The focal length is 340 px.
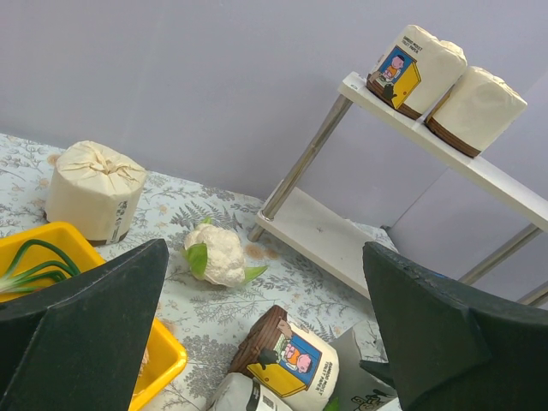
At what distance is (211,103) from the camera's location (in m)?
0.656

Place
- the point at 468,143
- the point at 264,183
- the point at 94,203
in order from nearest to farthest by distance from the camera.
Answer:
1. the point at 94,203
2. the point at 468,143
3. the point at 264,183

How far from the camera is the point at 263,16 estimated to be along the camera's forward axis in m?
0.581

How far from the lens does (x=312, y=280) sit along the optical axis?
0.689 metres

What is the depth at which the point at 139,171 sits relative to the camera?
49.6cm

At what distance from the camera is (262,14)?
57.8 cm

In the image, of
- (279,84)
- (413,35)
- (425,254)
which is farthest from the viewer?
(425,254)

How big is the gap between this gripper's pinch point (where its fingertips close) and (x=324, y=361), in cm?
32.2

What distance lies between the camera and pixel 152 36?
55.5 centimetres

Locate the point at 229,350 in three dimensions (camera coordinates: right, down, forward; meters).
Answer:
(-0.055, 0.204, 0.481)

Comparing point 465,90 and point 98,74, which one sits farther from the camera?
point 98,74

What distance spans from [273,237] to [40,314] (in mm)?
665

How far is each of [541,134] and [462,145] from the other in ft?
1.215

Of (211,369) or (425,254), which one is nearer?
(211,369)

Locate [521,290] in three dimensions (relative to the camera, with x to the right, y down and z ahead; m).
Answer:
(0.558, 0.180, 0.727)

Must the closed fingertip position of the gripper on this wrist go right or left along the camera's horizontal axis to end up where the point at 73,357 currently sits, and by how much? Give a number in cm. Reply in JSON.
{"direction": "left", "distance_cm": 4.5}

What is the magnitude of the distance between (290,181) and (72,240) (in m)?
0.353

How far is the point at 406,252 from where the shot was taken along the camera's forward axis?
101.0 cm

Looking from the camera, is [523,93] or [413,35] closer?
[413,35]

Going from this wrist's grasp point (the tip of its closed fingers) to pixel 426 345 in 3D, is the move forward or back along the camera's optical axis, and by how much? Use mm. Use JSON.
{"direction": "back", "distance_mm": 57}

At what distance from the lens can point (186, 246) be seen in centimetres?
51.6

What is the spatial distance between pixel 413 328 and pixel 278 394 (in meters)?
0.339

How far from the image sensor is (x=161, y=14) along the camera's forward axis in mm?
538

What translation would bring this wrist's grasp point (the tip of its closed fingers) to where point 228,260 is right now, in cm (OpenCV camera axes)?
(-5.7, 6.0, 35.7)

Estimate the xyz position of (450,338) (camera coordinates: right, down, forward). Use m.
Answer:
(0.044, 0.031, 0.080)

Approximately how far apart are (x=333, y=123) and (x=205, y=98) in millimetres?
263

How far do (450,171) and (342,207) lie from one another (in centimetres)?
32.2
